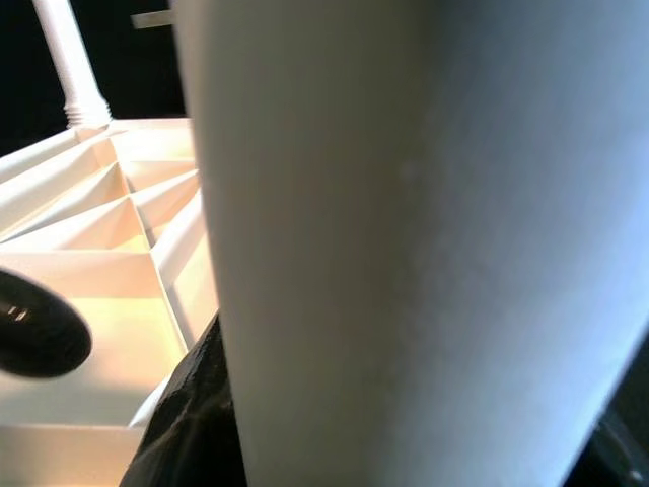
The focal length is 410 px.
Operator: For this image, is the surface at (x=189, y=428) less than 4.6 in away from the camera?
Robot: Yes
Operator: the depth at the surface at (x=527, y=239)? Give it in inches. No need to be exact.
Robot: 2
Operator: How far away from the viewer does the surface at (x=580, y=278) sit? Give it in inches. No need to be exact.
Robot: 2
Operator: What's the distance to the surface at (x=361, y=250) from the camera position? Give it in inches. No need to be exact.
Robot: 2
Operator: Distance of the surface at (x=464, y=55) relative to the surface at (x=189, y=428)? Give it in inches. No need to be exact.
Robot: 2
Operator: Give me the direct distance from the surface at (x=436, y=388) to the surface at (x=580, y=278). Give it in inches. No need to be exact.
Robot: 1
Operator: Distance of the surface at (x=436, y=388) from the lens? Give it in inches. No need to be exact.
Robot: 2
